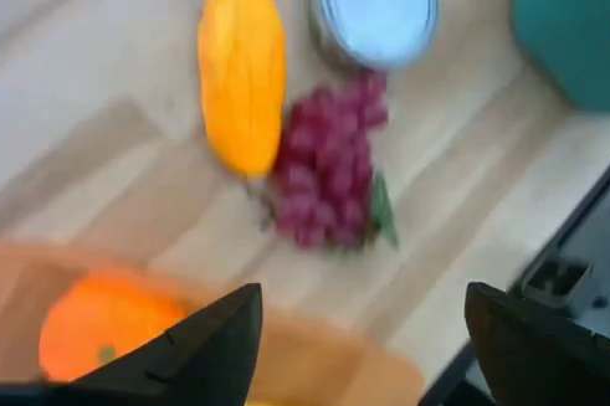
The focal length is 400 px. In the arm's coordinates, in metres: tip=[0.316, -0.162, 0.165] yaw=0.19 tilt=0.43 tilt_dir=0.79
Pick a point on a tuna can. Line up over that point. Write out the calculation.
Tuna can: at (372, 32)
Going straight down, the gripper lands at: (253, 229)
Error right in the picture ~ 0.073 m
Error up in the picture ~ 0.127 m
Picture right, in the arm's axes = (cos(yaw), sin(yaw)) = (cos(0.19), sin(0.19)) = (0.982, 0.189)
Picture up, in the arm's axes = (-sin(yaw), cos(yaw)) = (-0.189, 0.982)
Move = error right * picture right + error up * picture up = 0.073 * (0.982, 0.189) + 0.127 * (-0.189, 0.982) = (0.048, 0.139) m
New position = tip + move = (0.316, -0.162) + (0.048, 0.139) = (0.364, -0.023) m
Length of the move = sqrt(0.048**2 + 0.139**2) = 0.147 m
Already lined up (within 0.02 m)? 0.147 >= 0.02, so no
